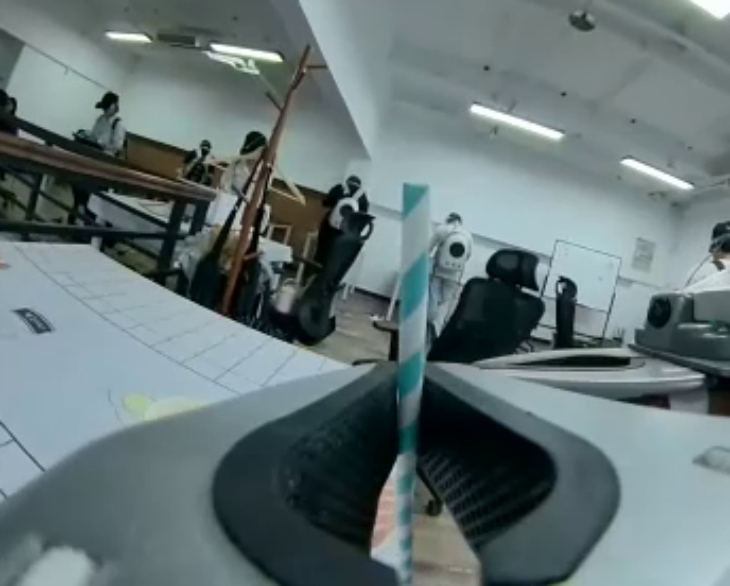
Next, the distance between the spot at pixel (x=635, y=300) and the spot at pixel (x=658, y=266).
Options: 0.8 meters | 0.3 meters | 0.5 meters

0.8 meters

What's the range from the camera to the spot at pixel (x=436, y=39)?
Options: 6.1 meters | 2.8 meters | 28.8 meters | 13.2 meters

2.8 meters

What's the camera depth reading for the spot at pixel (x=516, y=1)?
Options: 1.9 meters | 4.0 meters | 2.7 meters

1.9 meters

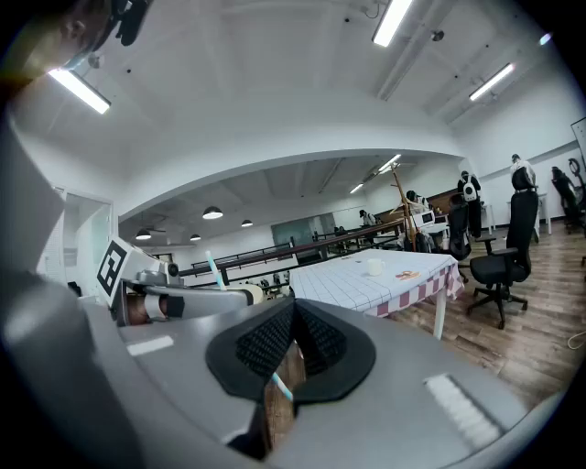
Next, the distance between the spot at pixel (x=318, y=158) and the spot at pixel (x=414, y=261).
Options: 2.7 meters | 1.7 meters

1.7 meters

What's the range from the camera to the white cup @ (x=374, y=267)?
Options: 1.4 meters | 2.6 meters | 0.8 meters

0.8 meters

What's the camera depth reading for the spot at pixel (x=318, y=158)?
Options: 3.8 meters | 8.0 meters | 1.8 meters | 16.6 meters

1.8 meters

